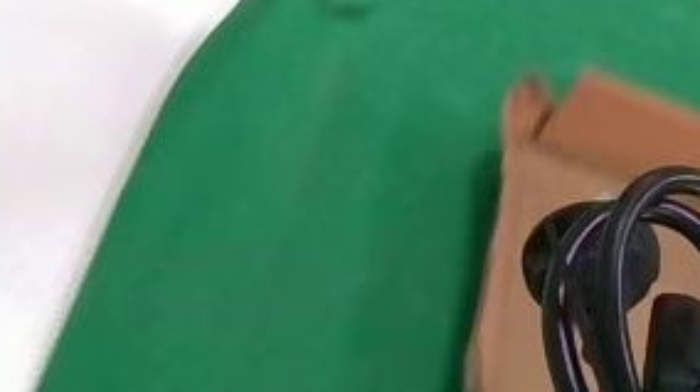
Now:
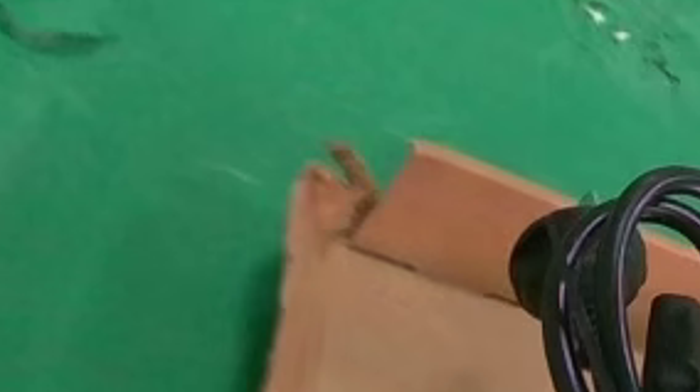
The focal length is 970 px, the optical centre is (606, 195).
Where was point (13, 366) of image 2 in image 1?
[344, 209]
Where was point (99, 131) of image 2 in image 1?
[375, 69]
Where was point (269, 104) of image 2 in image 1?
[476, 51]
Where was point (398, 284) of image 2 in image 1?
[568, 171]
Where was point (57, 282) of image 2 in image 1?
[362, 161]
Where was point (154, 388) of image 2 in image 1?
[423, 228]
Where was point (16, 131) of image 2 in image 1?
[330, 68]
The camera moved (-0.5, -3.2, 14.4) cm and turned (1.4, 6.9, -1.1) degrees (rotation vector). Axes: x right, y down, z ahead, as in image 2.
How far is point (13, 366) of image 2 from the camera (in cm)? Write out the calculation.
In image 1: (344, 209)
Lens distortion: too large to triangulate
Depth ≈ 25.3 cm
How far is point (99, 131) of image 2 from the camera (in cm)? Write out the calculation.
In image 1: (375, 69)
Lens distortion: small
With the camera's turn undone = (375, 69) rotated by (-1.4, -6.9, 1.1) degrees = (251, 83)
Shift in x = 251 − 99 = 152 px
Pixels from centre = 251 − 606 = -355 px
Depth = (focal length × move right − pixels from centre × move ahead) / shift = (970 × (-0.5) − (-355) × 14.4) / 152 = (-485 − (-5112)) / 152 = 4627 / 152 = 30.4 cm
